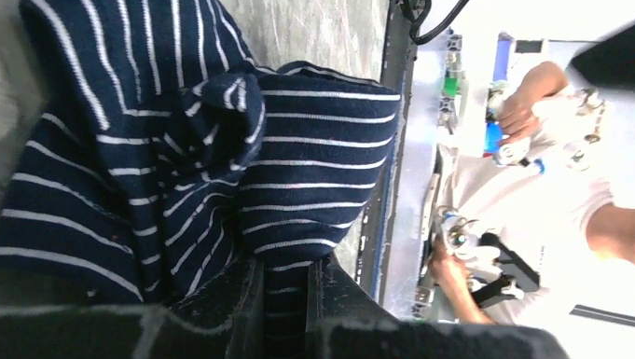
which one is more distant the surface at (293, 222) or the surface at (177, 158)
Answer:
surface at (293, 222)
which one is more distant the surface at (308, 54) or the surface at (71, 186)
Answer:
surface at (308, 54)
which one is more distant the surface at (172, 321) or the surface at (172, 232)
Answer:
surface at (172, 232)
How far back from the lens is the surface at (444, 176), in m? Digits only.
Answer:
1.134
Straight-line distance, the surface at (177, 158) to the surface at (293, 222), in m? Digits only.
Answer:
0.038
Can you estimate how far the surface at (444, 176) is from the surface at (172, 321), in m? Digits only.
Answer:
1.160
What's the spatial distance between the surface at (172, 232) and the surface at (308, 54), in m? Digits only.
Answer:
0.123
